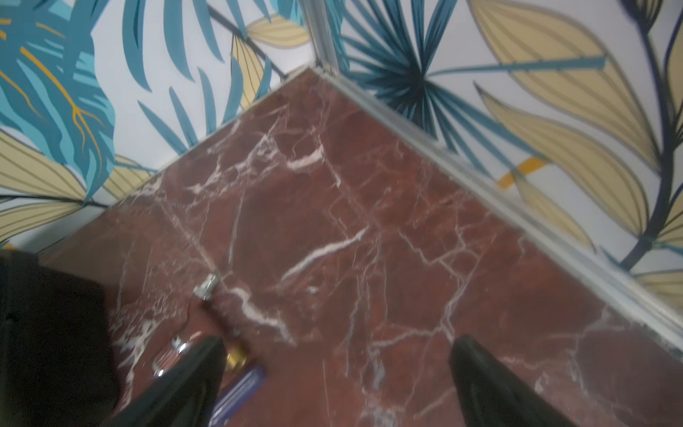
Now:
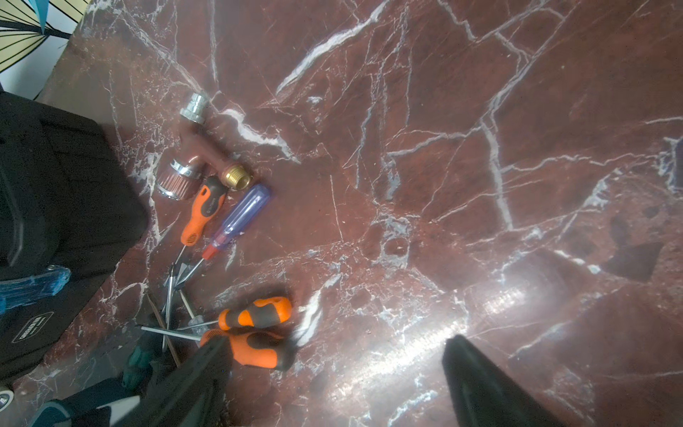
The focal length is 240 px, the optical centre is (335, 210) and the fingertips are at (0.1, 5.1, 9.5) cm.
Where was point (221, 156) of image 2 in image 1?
[222, 332]
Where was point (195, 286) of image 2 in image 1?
out of view
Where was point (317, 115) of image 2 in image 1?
[314, 303]
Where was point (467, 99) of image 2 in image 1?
[429, 304]
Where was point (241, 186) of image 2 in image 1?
[238, 367]
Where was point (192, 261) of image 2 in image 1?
out of view
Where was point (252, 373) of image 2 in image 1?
out of view
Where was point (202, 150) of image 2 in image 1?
[206, 327]
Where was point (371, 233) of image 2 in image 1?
[360, 426]
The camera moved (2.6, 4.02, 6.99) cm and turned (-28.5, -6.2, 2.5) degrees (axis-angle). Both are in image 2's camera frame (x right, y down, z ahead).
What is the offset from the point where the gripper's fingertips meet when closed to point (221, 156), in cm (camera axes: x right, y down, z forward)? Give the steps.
In image 1: (222, 332)
Lens distortion: small, but non-square pixels can throw off triangulation
Estimated depth ≈ 24.9 cm
Right of the camera ≈ -11.9 cm
Down from the camera ≈ -5.3 cm
From the fingertips = (right, down, depth) - fingertips = (-11.9, -5.3, 24.9) - (0.1, 5.1, 9.5) = (-12.0, -10.4, 15.4) cm
Between the fingers? no
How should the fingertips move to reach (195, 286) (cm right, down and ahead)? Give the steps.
In image 1: out of view, so can't triangulate
Estimated depth ≈ 29.2 cm
Right of the camera ≈ -17.1 cm
Down from the camera ≈ 8.6 cm
From the fingertips = (right, down, depth) - fingertips = (-17.1, 8.6, 29.2) - (0.1, 5.1, 9.5) = (-17.2, 3.5, 19.7) cm
Between the fingers? no
